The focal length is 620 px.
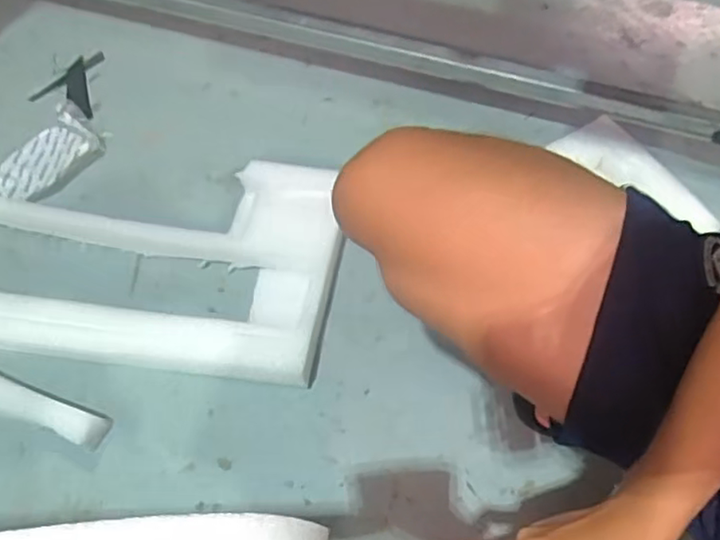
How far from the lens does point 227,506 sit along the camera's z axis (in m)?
0.735

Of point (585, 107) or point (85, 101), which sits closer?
point (585, 107)

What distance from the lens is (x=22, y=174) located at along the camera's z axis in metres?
0.960

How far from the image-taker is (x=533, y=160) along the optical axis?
1.677ft

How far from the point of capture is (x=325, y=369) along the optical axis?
810mm

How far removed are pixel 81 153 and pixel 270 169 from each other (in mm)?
309

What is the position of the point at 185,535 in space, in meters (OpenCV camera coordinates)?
(-0.055, 0.083, 0.195)

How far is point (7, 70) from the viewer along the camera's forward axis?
1.085 meters

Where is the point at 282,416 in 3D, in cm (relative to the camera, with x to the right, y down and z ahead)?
(-9.8, 18.8, 78.9)

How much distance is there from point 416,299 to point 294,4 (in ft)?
2.870

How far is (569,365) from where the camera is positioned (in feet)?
1.520

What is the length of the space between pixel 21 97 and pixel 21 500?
66.5 centimetres

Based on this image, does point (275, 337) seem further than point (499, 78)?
No

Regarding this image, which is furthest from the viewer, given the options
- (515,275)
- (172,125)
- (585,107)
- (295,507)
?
(172,125)

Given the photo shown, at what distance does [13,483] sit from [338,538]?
396 mm

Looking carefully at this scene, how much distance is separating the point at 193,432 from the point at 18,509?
21.3 cm

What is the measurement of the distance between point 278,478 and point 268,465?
21 millimetres

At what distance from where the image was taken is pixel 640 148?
892mm

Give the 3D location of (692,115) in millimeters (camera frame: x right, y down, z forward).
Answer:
(474, -220, 863)

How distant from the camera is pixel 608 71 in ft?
3.328

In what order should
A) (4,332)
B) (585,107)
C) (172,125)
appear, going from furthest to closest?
(172,125)
(585,107)
(4,332)

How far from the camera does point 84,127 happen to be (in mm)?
1003
